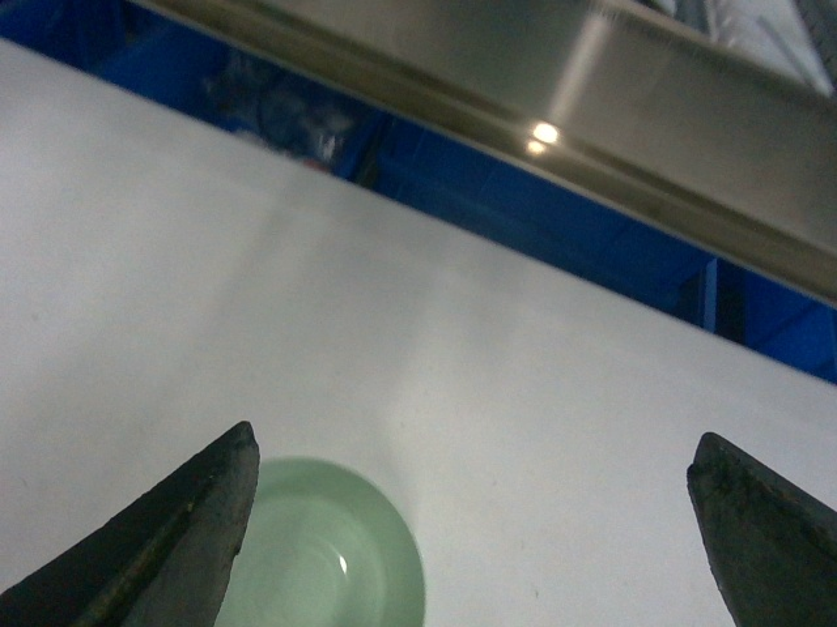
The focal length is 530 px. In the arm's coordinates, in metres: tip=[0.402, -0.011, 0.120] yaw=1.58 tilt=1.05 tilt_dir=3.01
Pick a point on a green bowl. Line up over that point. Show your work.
Green bowl: pixel (326, 559)
Going straight down, the gripper lands at: (354, 548)
Error right in the picture ~ -0.014 m
Error up in the picture ~ -0.006 m
Picture right, in the arm's axes = (cos(yaw), sin(yaw)) = (cos(1.58), sin(1.58)) = (-0.009, 1.000)
Picture up, in the arm's axes = (-sin(yaw), cos(yaw)) = (-1.000, -0.009)
Move = error right * picture right + error up * picture up = -0.014 * (-0.009, 1.000) + (-0.006) * (-1.000, -0.009) = (0.006, -0.014) m
New position = tip + move = (0.402, -0.011) + (0.006, -0.014) = (0.408, -0.025) m
Distance to move = sqrt(0.006**2 + (-0.014)**2) = 0.015 m
Already lined up (within 0.02 m)? 0.015 < 0.02, so yes
